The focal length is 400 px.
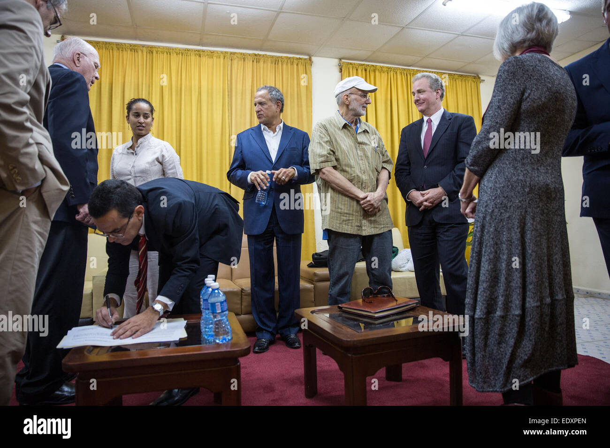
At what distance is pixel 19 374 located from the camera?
1577 mm

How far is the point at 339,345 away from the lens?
1.27 m

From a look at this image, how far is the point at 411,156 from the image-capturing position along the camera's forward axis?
237 cm

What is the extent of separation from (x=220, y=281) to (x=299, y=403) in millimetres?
1548

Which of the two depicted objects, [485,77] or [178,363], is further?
[485,77]

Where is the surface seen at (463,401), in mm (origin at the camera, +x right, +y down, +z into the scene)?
(610, 684, 1553)

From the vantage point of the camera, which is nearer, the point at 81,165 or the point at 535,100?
the point at 535,100

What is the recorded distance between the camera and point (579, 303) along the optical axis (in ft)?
12.8

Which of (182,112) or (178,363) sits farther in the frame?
(182,112)

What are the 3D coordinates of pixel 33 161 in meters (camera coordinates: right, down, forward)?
(-0.71, -0.16, 1.06)

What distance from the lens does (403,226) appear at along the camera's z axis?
4586 mm

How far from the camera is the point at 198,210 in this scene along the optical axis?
5.57 feet

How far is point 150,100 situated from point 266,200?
219cm

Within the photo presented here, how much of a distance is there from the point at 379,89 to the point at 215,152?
2036 millimetres

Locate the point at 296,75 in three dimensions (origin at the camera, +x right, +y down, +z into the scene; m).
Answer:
(-0.09, -1.59, 4.31)

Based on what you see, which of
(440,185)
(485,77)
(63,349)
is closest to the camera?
(63,349)

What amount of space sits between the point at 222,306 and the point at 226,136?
121 inches

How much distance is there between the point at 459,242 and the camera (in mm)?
2078

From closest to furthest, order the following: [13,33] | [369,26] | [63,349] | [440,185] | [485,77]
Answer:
1. [13,33]
2. [63,349]
3. [440,185]
4. [369,26]
5. [485,77]

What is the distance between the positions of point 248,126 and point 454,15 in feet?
7.10

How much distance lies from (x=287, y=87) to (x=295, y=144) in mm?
1926

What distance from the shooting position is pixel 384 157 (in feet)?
8.20
